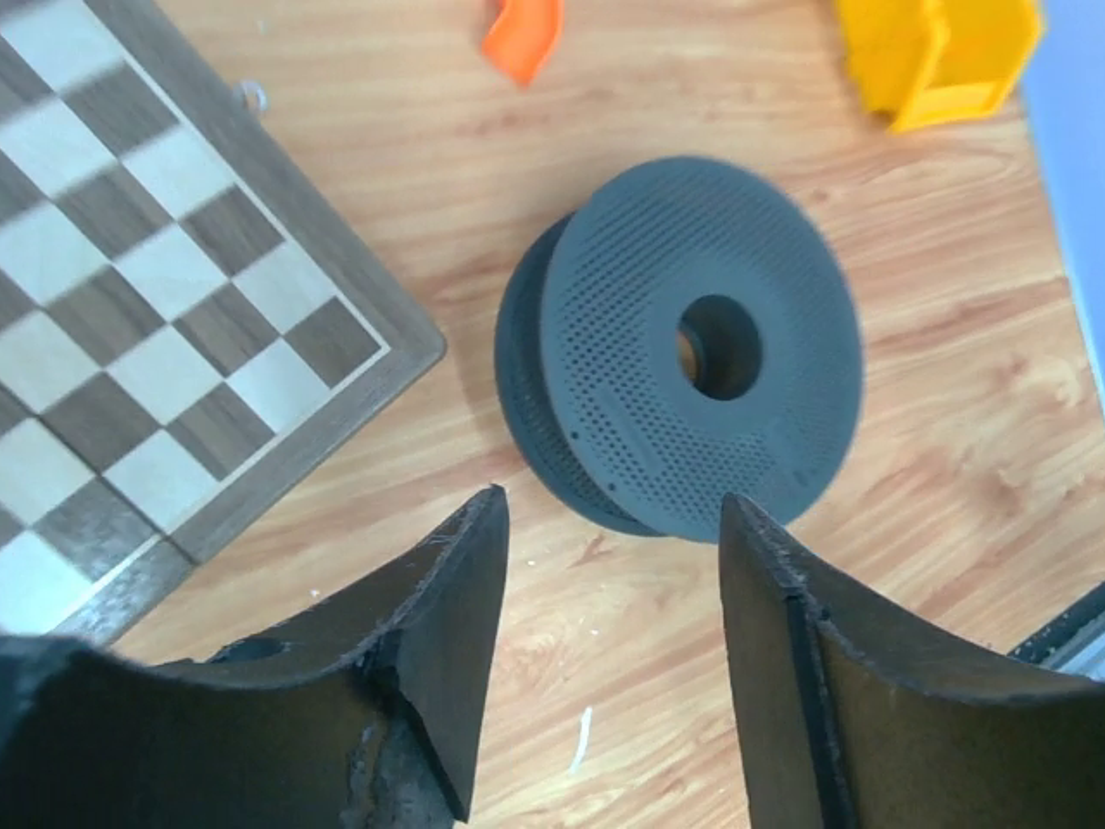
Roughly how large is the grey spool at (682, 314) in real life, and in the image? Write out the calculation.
Physical size ≈ 19.0 cm
Edges: (674, 159), (695, 539)
Size in pixels = √((695 − 674)² + (539 − 159)²) = 381 px
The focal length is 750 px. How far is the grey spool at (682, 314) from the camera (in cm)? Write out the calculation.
Distance = focal length × physical size ÷ size in pixels = 750 × 19.0 ÷ 381 = 37.4 cm
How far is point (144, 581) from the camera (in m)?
0.29
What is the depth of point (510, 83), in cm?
41.2
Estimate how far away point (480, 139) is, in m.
0.40
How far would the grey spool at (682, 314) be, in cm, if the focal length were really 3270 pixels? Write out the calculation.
Distance = focal length × physical size ÷ size in pixels = 3270 × 19.0 ÷ 381 = 163.1 cm
